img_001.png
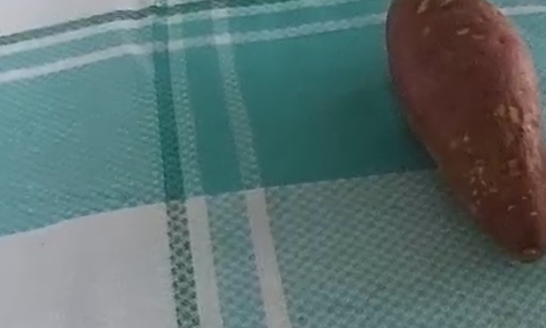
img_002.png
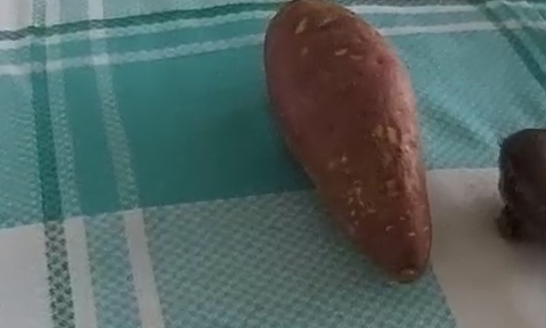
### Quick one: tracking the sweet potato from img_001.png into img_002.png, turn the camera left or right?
left

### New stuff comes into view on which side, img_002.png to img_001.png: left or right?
left

